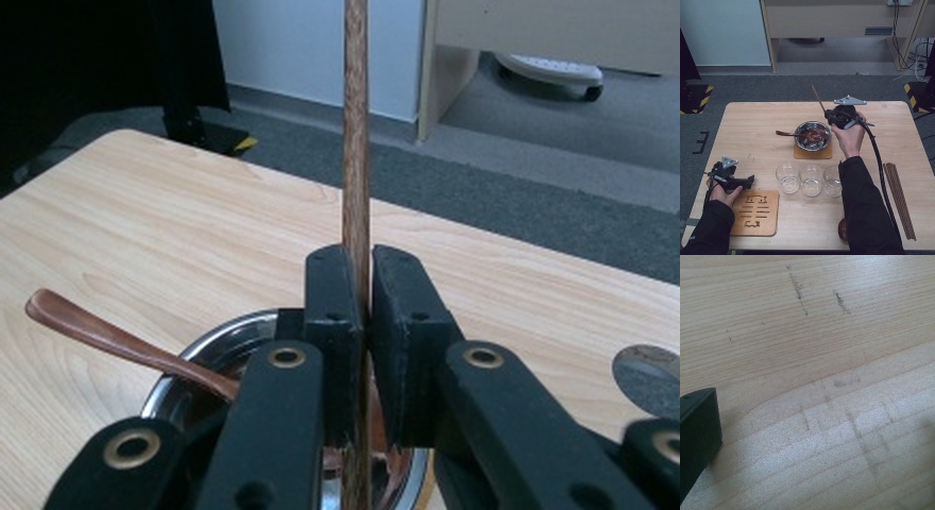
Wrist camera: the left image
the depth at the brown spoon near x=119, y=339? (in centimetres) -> The camera is 22.7 cm from the brown spoon near x=119, y=339.
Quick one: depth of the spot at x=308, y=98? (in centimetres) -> Somewhere near 166.8 cm.
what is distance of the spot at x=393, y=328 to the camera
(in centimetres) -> 7.9 cm, roughly.
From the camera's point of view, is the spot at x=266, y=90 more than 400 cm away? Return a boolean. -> False
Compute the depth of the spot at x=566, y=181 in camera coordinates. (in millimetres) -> Its depth is about 1359 mm.
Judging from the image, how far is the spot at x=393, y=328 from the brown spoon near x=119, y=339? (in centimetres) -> roughly 19.3 cm
